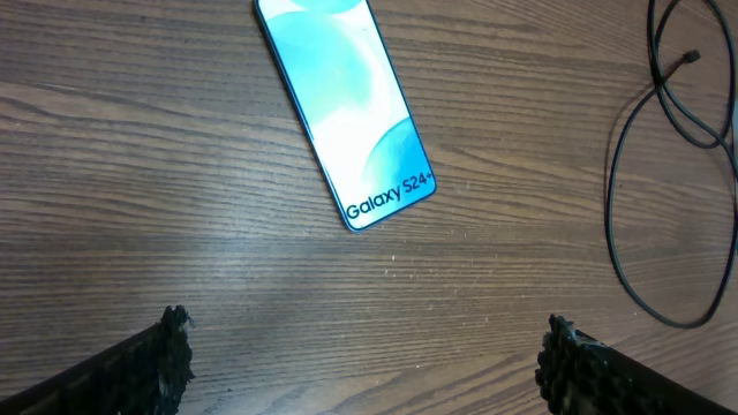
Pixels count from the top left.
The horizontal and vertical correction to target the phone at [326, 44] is 2.7 cm left and 6.1 cm up.
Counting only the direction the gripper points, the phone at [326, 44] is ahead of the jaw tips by 18.9 cm.
